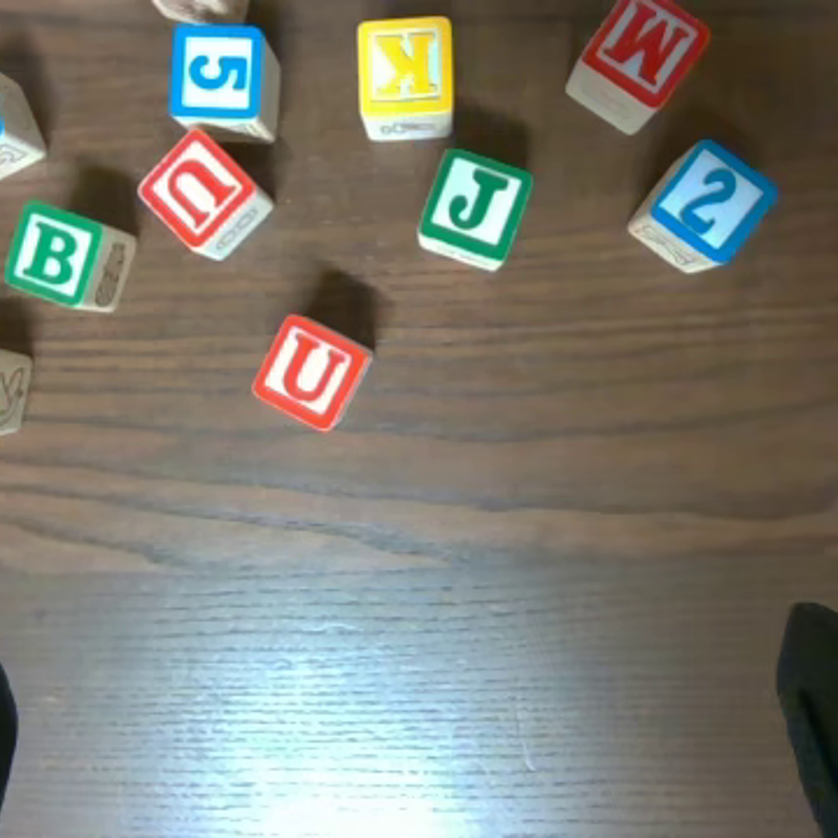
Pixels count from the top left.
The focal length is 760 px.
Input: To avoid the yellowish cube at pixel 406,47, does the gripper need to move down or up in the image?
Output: down
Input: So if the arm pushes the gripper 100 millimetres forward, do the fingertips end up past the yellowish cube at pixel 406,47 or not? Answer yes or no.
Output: no
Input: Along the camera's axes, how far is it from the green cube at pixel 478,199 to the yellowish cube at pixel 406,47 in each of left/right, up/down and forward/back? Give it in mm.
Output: left: 23 millimetres, up: 48 millimetres, back: 2 millimetres
